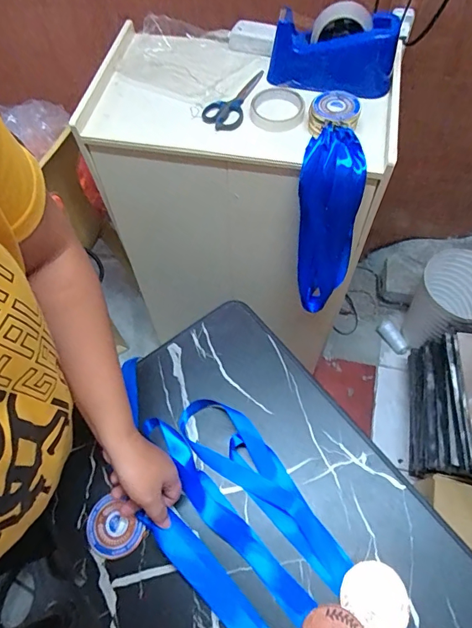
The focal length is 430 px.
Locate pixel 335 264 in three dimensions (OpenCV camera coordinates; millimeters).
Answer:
(188, -94, 821)

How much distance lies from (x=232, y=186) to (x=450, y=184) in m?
0.862

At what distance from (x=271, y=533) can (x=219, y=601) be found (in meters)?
0.096

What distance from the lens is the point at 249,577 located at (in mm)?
523

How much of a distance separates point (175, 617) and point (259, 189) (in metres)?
0.630

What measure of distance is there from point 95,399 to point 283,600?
321mm

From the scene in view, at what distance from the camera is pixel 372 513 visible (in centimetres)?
54.8

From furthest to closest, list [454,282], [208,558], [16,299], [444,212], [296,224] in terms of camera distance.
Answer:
[444,212] → [454,282] → [296,224] → [208,558] → [16,299]

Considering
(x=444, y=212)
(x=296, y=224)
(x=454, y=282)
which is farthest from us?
(x=444, y=212)

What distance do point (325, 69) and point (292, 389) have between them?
0.569 meters

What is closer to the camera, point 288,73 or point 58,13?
point 288,73

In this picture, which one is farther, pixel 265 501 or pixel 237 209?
pixel 237 209

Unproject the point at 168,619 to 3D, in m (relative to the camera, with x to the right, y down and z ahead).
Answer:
(-0.079, 0.356, 0.506)

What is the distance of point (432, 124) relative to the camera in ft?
3.863

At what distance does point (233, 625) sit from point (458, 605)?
25.8 cm

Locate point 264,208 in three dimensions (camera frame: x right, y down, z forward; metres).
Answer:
(0.051, -0.194, 0.787)

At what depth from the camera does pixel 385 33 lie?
27.67 inches

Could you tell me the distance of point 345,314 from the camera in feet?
4.858

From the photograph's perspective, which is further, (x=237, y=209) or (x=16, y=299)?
(x=237, y=209)

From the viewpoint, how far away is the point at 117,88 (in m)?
0.814

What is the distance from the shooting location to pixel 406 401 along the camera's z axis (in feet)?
4.182

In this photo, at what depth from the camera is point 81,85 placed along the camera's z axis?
1.229 metres

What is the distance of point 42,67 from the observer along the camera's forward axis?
3.922ft
